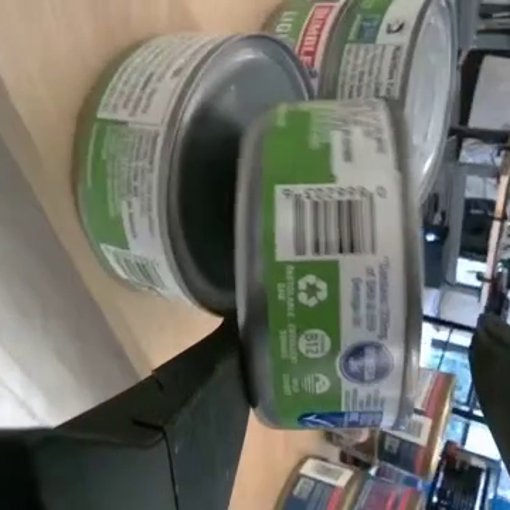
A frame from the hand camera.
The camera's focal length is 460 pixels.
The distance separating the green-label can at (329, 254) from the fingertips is 3.4 cm.
